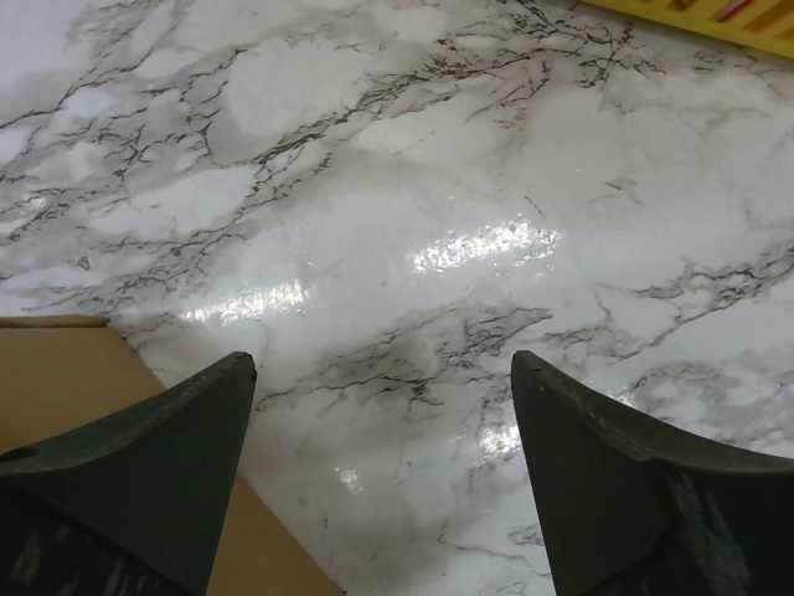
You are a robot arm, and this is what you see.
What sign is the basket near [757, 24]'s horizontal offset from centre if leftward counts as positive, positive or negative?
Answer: Negative
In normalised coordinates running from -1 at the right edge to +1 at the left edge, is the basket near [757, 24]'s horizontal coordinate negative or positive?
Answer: Negative
